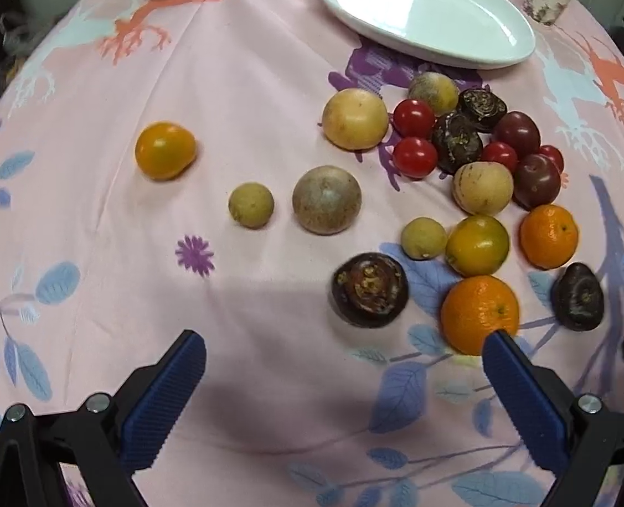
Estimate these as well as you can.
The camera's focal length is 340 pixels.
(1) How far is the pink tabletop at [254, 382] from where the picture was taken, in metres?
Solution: It's roughly 0.18 m from the lens.
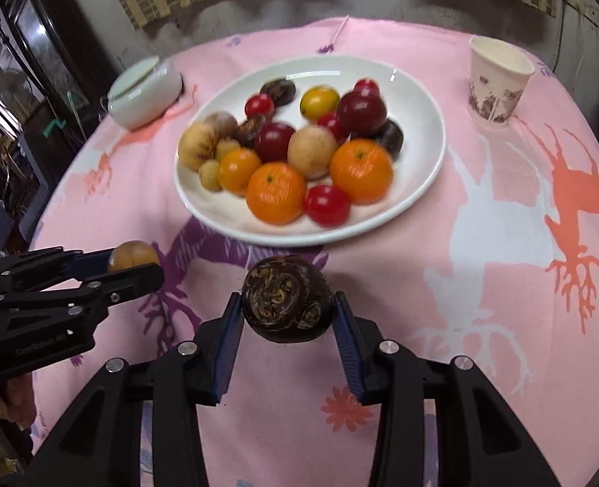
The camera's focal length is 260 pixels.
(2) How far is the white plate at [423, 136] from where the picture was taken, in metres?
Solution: It's roughly 0.19 m from the lens.
